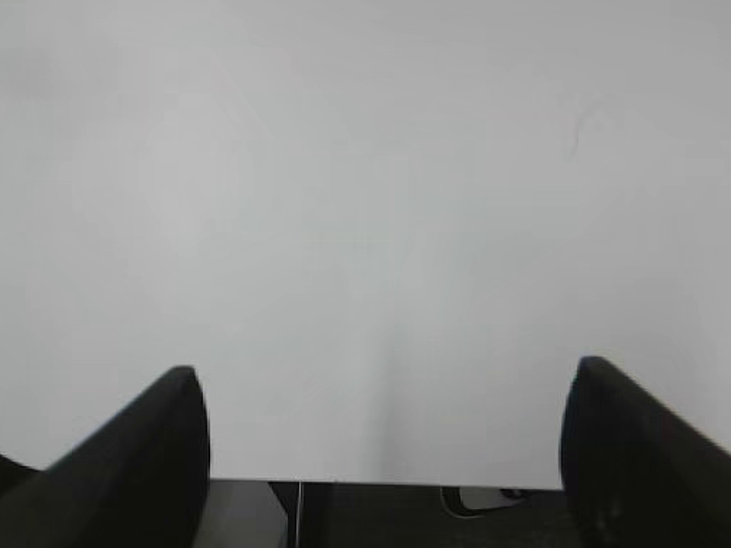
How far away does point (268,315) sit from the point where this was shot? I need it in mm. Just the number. 242
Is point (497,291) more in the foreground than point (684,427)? No.
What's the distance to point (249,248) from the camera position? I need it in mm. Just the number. 241
